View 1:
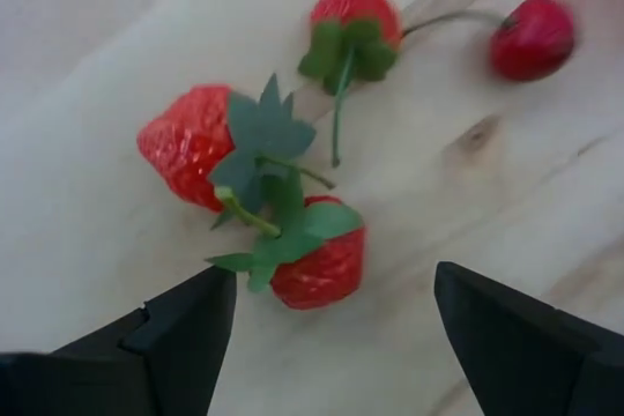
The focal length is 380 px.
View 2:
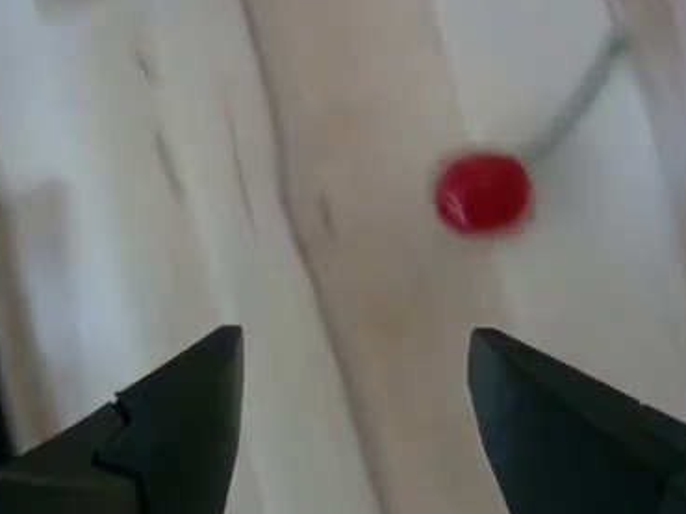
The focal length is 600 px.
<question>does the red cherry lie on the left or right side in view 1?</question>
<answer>right</answer>
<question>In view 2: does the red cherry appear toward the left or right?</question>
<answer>right</answer>
